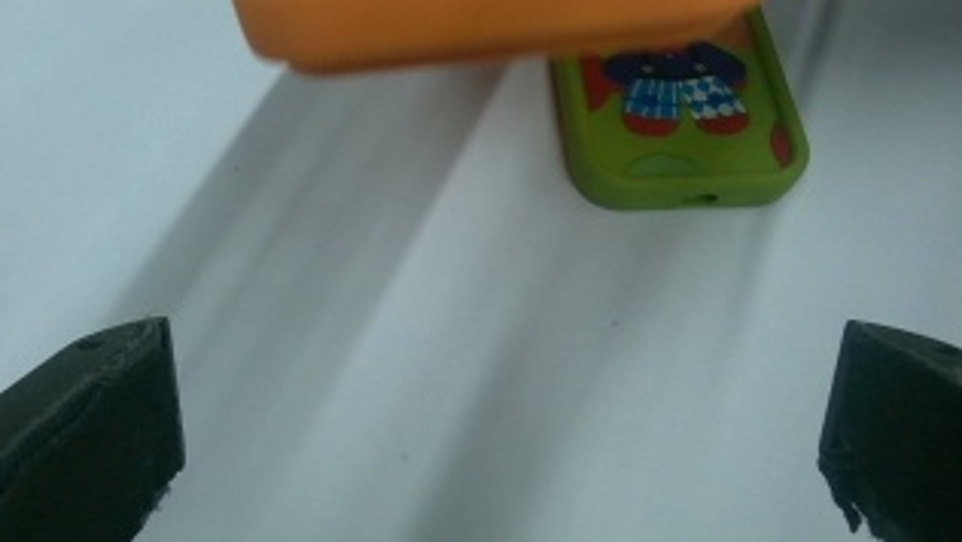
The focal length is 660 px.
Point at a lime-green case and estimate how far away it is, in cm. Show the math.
Location: (677, 117)
Opposite edges: (569, 155), (790, 99)
Apparent span = sqrt((790 - 569)^2 + (155 - 99)^2) = 228 px
Actual span: about 7.7 cm
Depth = focal length * actual span / apparent span = 660 * 7.7 / 228 = 22.3 cm
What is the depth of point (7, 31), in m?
0.227
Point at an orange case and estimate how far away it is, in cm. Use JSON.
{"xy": [442, 16], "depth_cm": 12.8}
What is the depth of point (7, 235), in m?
0.199
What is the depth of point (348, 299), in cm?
19.6
